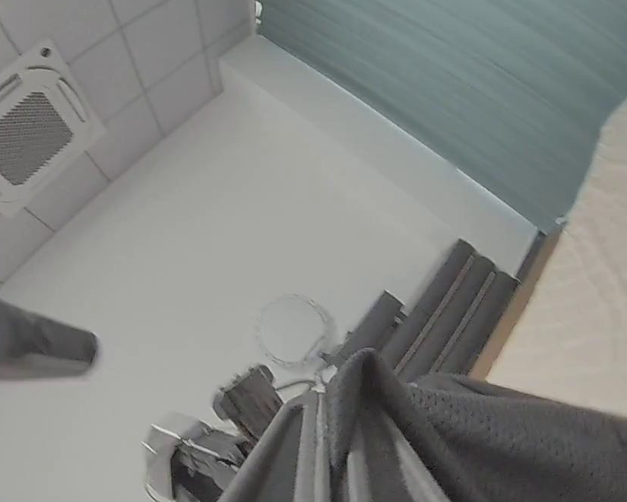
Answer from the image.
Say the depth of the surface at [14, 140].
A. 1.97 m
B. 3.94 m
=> A. 1.97 m
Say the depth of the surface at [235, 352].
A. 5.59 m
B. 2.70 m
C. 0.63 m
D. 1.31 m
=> B. 2.70 m
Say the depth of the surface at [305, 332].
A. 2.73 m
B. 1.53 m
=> A. 2.73 m
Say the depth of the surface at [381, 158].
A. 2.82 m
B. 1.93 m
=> A. 2.82 m
